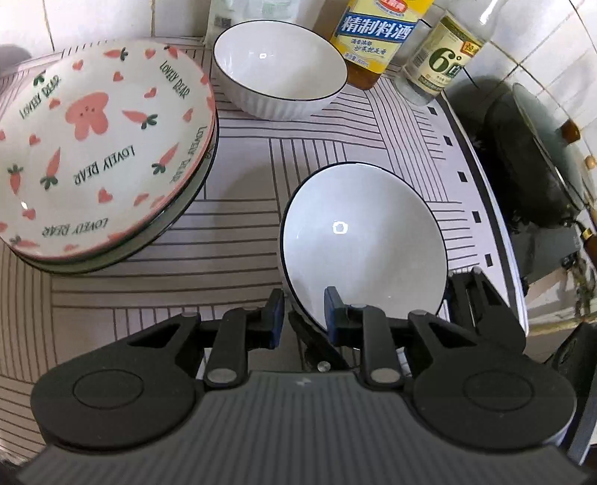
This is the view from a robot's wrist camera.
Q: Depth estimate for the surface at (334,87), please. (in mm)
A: 213
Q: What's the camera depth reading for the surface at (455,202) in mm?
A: 293
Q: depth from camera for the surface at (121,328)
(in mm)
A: 146
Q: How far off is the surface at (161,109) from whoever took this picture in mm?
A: 183
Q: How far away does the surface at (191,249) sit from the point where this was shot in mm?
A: 181
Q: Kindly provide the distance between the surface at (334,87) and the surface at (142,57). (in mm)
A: 174
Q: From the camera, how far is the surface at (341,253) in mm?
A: 194
